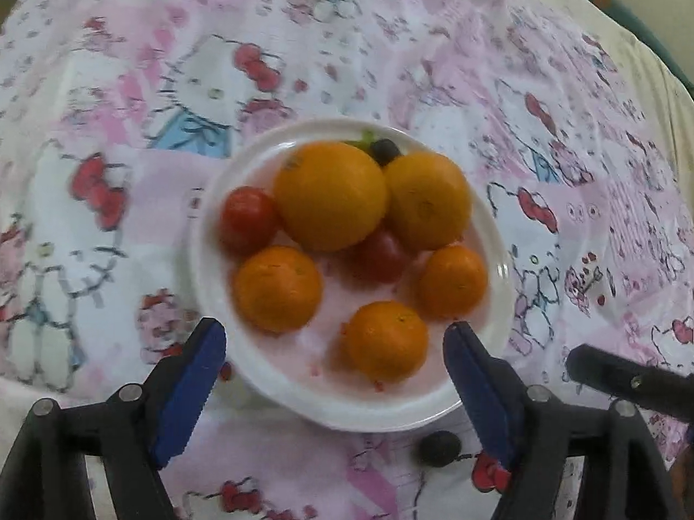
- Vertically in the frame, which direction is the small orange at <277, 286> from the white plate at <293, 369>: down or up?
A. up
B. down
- A
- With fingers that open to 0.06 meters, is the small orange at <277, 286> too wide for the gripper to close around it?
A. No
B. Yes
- A
